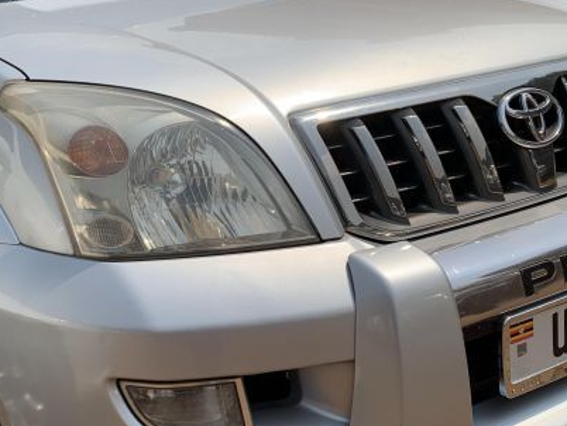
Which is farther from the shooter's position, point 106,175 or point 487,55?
point 487,55

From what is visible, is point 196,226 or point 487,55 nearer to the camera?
point 196,226

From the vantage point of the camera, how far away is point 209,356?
56.4 inches

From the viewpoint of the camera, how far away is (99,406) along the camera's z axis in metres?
1.46

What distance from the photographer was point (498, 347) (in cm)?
164

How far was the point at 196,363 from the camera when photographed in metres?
1.43

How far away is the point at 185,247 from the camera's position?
150 cm

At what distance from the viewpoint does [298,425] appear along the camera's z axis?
1.52 meters

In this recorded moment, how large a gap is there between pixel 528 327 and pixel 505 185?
0.29 meters

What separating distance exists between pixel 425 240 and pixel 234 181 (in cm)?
35

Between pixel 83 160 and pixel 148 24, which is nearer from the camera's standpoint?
pixel 83 160

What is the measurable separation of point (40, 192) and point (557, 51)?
44.0 inches

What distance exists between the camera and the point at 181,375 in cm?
144

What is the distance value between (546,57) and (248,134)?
0.73 metres

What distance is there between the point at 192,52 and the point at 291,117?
0.95 feet

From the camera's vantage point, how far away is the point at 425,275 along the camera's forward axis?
1.50 m

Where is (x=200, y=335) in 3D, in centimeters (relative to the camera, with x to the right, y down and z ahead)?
(-13, 19, 143)

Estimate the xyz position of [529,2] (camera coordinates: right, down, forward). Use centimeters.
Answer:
(60, -51, 223)

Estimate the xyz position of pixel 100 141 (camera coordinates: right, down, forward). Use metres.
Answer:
(-0.31, -0.12, 1.52)

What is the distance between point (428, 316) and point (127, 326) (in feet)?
1.57

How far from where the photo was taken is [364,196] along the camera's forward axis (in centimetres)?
162
